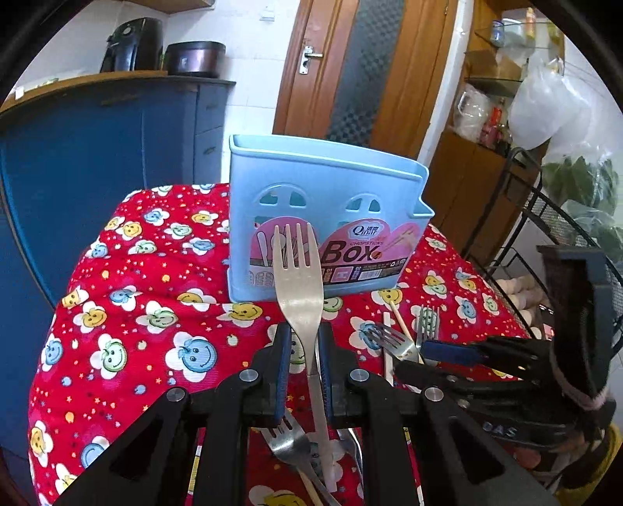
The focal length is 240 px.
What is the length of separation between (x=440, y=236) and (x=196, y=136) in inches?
39.95

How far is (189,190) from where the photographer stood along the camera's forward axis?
34.5 cm

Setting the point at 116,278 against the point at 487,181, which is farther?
the point at 487,181

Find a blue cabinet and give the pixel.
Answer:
[97, 155]

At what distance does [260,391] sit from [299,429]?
3.20 inches

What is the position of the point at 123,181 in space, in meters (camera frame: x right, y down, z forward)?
(-0.507, -0.235, 0.492)

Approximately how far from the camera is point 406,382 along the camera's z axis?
0.151 meters

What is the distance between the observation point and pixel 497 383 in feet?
0.319

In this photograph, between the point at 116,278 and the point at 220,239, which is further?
the point at 220,239

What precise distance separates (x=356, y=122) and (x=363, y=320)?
4.249 ft

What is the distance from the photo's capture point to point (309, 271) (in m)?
0.134

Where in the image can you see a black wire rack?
[564, 217]

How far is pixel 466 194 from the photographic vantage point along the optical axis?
0.840m

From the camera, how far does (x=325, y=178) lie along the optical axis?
0.150m

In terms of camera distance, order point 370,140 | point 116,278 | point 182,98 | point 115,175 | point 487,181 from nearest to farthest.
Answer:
point 116,278 → point 115,175 → point 182,98 → point 487,181 → point 370,140

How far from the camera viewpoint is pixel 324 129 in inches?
46.92

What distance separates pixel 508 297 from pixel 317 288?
444mm

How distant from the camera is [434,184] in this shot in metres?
1.091

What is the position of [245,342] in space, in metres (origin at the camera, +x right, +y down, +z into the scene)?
(-0.046, 0.057, 0.171)

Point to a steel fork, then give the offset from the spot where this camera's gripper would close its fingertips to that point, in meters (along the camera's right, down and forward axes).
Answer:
(297, 280), offset (-0.005, -0.027, 0.000)
